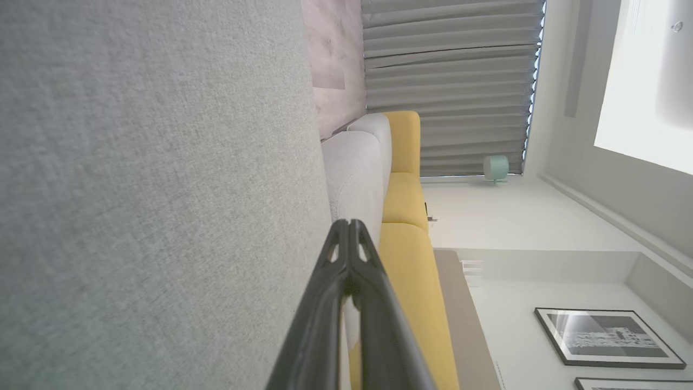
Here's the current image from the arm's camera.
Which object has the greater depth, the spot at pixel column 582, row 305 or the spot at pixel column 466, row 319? It would be the spot at pixel column 582, row 305.
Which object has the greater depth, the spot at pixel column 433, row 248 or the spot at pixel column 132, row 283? It would be the spot at pixel column 433, row 248.
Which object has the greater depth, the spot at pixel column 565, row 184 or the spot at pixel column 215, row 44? It would be the spot at pixel column 565, row 184.
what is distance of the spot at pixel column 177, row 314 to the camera The depth is 0.13 m.
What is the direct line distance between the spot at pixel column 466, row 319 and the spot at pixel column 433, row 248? I'd say 0.70 m.
